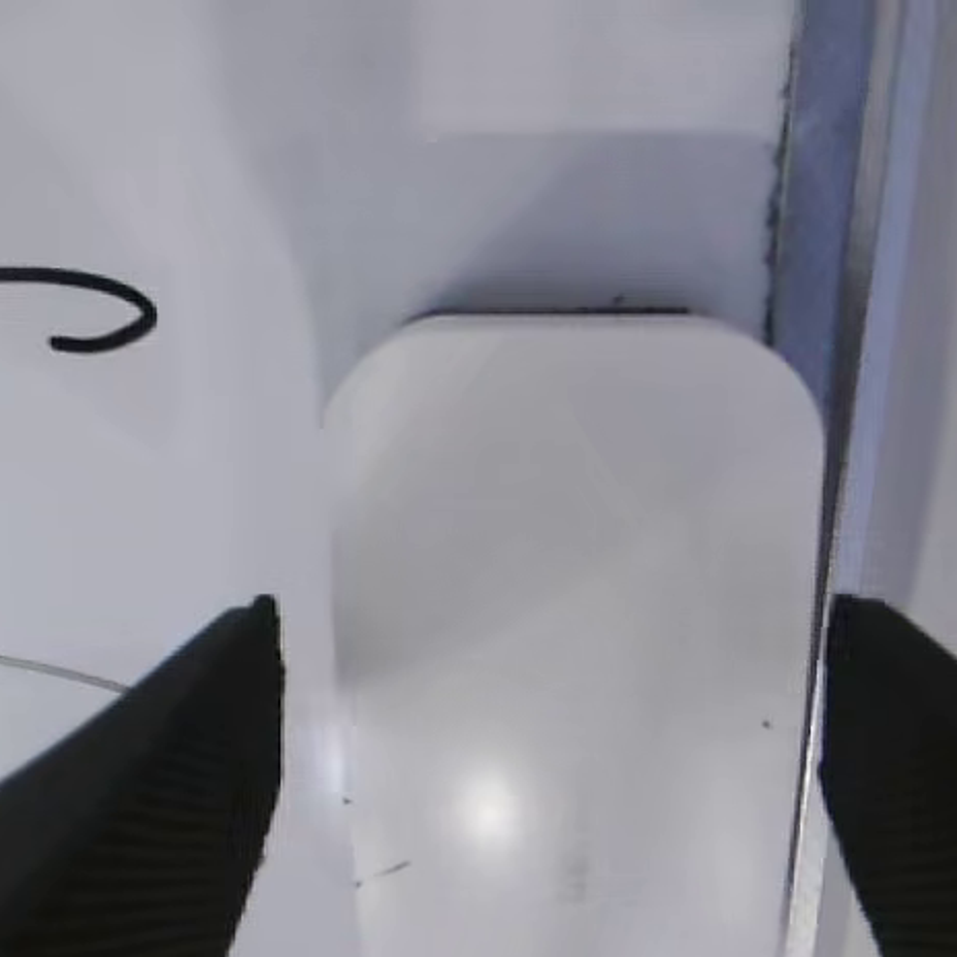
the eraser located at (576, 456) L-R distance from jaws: Right 0.004 m.
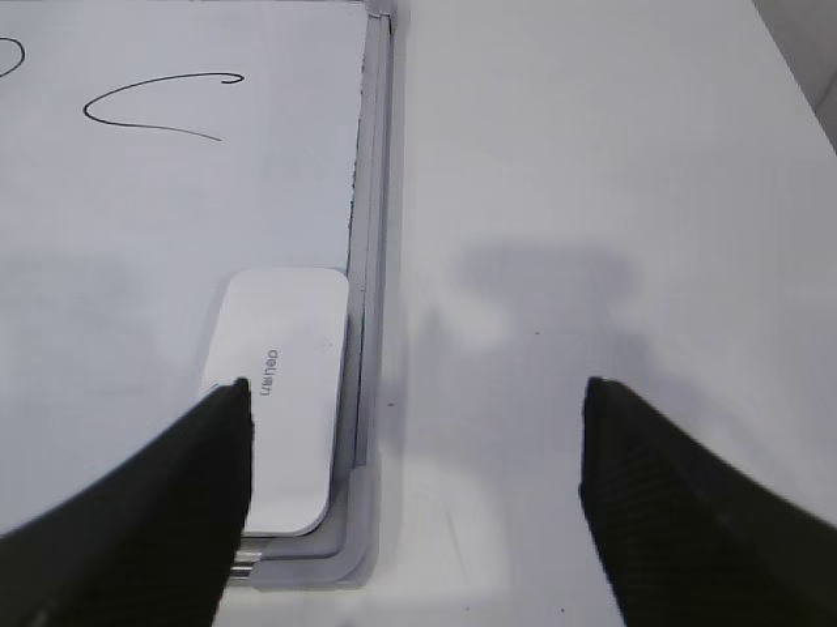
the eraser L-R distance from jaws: Left 0.056 m.
